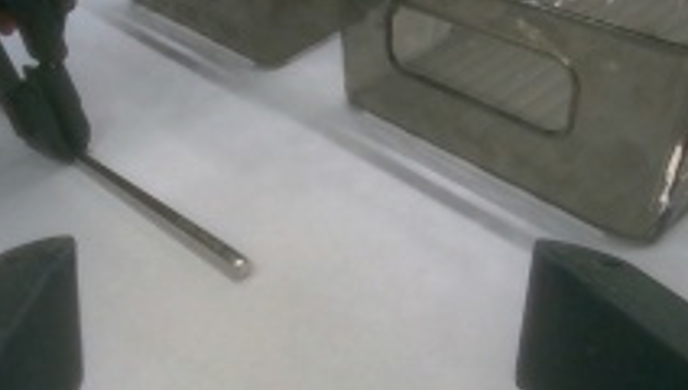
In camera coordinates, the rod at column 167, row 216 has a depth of 28.4 cm.
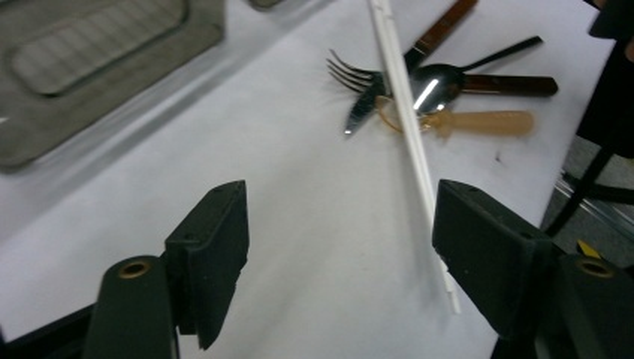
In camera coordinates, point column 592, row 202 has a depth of 128.6 cm.
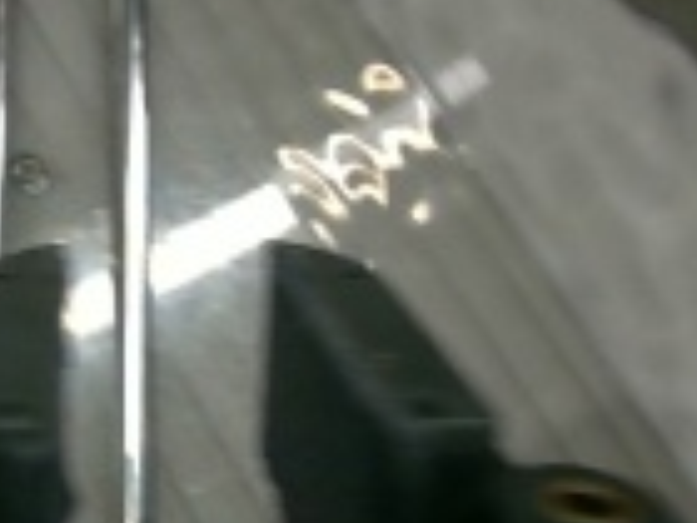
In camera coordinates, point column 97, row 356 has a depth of 17.4 cm.
